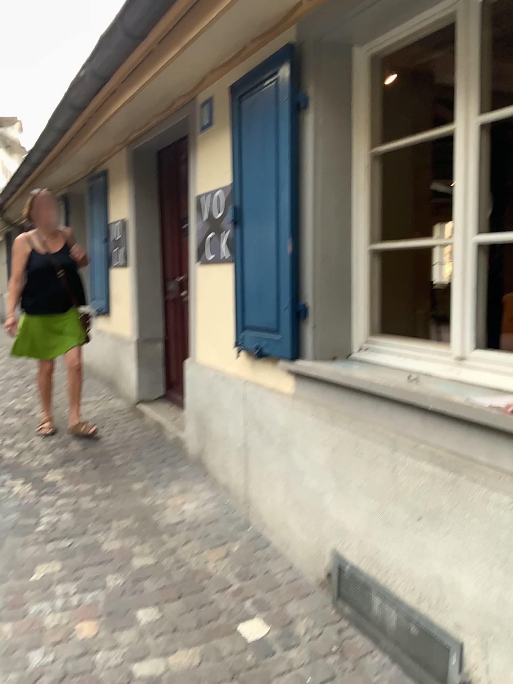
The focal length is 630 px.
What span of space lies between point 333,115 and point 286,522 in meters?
1.70

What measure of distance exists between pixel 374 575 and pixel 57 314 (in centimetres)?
301

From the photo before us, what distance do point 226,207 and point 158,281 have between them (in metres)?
1.69

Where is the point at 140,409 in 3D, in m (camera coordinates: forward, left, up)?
(4.97, 0.91, -0.53)

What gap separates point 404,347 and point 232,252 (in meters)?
1.13

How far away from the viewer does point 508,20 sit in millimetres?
2951

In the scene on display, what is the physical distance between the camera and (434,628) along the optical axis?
1.89 m

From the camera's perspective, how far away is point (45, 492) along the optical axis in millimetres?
3505

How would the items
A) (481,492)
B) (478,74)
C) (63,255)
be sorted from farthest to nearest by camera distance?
(63,255)
(478,74)
(481,492)

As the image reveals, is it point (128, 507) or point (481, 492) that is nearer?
point (481, 492)

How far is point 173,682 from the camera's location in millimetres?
2053

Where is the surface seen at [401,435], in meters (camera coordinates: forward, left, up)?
(2.02, -0.46, -0.30)

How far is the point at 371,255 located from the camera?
2604 mm

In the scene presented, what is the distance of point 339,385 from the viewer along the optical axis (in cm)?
231

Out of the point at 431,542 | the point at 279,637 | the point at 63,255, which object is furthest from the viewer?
the point at 63,255

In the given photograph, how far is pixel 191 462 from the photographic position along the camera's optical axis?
387 centimetres

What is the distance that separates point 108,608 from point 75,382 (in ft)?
7.84

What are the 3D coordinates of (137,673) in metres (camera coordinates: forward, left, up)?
(2.09, 0.39, -1.09)

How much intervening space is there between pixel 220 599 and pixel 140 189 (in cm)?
329

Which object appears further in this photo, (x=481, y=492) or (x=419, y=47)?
(x=419, y=47)

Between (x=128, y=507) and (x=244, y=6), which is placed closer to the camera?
(x=244, y=6)

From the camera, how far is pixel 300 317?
8.37 ft

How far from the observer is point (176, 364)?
15.2ft
